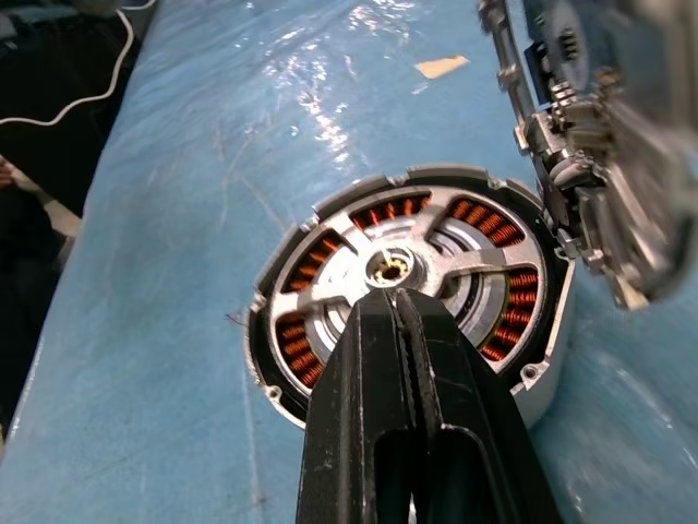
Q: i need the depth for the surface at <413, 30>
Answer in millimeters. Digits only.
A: 290
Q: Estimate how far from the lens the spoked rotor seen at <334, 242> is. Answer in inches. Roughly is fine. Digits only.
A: 6
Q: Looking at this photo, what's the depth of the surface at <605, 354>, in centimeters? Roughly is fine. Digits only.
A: 12
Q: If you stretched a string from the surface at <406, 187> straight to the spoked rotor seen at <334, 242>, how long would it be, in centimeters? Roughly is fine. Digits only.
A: 3
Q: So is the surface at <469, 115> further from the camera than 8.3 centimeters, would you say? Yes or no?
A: yes
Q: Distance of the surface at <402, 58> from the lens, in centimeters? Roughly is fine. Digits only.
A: 27
